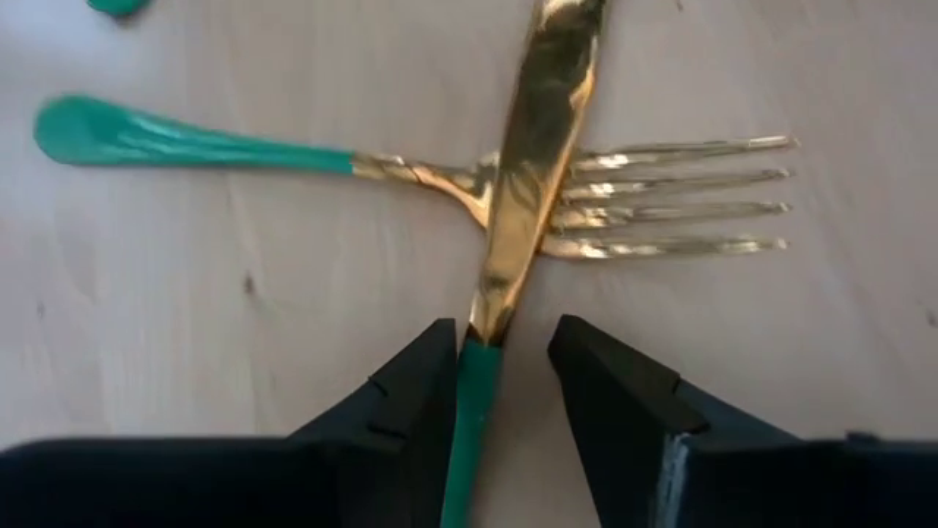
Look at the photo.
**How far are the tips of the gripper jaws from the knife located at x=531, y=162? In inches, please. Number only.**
1.6

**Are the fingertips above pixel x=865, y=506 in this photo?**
yes

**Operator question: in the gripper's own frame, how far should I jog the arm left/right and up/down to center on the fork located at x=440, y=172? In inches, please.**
0.6 to the left, 1.5 up

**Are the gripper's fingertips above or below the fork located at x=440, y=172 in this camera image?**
below

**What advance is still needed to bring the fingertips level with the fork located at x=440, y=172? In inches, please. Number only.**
0.3

